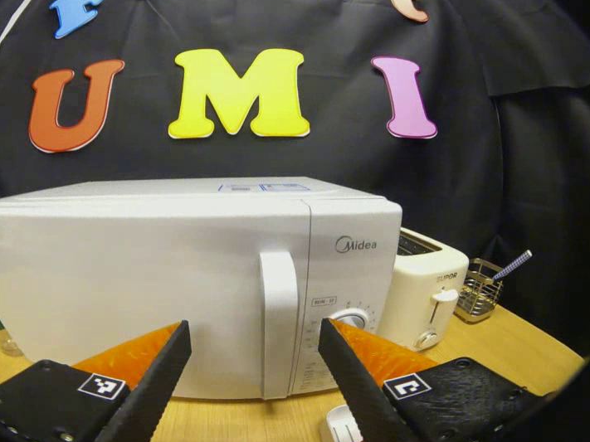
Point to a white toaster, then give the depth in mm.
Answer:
[426,293], 264 mm

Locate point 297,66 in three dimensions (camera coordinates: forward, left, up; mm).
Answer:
(593, -20, 461)

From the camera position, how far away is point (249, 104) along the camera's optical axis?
587mm

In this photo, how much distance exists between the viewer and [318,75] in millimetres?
605

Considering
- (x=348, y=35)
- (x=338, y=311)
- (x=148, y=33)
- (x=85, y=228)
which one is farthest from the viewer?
(x=348, y=35)

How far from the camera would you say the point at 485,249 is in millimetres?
667

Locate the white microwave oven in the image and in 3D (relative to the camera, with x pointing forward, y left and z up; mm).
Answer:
(182, 281), at (153, 70, -44)

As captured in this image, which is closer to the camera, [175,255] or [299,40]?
[175,255]

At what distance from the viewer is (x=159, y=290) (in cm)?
15.1

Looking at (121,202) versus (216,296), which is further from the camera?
(216,296)

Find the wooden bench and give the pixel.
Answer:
[230,437]

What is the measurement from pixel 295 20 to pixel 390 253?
0.795 m

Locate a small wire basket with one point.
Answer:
(477, 298)

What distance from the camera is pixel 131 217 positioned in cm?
13.5

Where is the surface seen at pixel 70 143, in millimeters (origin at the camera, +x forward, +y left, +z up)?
(472, 572, 223)

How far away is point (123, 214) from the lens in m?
0.134

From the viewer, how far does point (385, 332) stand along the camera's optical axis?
291 mm

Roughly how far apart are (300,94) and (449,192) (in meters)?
0.504

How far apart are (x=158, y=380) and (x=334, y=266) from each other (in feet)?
0.421

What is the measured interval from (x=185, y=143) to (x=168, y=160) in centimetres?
6.1

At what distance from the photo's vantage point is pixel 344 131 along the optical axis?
2.064 feet
